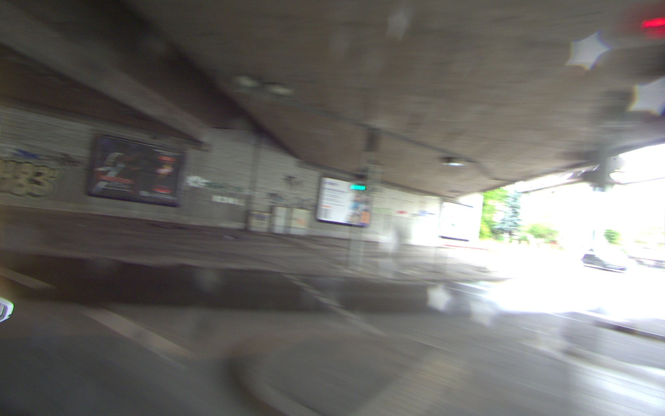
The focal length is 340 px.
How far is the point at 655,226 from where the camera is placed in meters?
31.8

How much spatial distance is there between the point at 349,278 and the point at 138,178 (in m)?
12.5

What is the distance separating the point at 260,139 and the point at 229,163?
2.15 metres

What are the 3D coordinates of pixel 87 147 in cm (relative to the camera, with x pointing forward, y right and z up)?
(1530, -1102, 301)

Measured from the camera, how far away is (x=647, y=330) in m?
6.24

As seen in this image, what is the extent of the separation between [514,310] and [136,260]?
834 centimetres

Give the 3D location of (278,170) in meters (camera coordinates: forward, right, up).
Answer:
(19.62, -3.20, 2.59)

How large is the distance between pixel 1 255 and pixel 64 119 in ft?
36.3

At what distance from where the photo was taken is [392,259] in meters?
13.1

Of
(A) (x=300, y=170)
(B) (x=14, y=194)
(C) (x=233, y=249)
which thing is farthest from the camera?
(A) (x=300, y=170)

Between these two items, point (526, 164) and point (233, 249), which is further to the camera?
point (526, 164)

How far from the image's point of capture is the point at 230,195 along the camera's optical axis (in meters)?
18.4

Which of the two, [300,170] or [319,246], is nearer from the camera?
[319,246]

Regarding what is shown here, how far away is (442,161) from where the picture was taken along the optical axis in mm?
13849

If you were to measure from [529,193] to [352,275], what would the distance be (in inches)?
2593

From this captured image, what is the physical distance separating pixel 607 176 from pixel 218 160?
16.8 m

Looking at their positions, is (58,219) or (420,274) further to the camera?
(58,219)

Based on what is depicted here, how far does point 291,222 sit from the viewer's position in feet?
64.7

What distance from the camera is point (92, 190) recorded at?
15377 mm

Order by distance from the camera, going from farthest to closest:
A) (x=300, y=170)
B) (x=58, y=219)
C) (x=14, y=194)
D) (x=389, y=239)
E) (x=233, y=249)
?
(x=389, y=239) → (x=300, y=170) → (x=14, y=194) → (x=58, y=219) → (x=233, y=249)

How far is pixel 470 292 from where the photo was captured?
8.80 metres

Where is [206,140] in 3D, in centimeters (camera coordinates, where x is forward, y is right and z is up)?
(1767, -661, 382)

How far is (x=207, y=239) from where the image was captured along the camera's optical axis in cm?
1197
